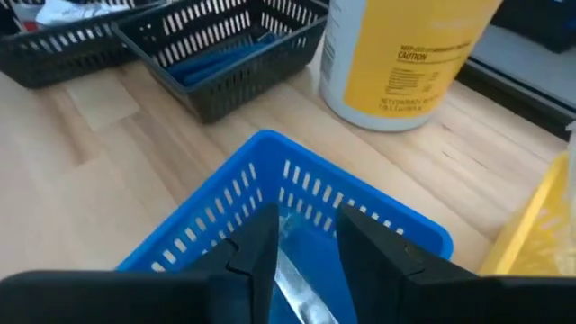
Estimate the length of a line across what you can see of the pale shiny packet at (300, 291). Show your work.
Actual size ≈ 1.5 cm
Edge pixels: (288, 302), (310, 285)
Apparent size = √((310 - 288)² + (302 - 285)²) = 28 px
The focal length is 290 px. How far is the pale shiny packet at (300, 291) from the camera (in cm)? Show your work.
Distance from the camera = focal length × actual size / apparent size = 290 × 1.5 / 28 = 15.5 cm
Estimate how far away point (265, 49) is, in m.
0.215
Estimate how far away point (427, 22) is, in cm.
16.5
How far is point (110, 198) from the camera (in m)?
0.203
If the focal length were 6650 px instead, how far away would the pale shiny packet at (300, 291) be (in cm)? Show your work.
Distance from the camera = focal length × actual size / apparent size = 6650 × 1.5 / 28 = 356.2 cm
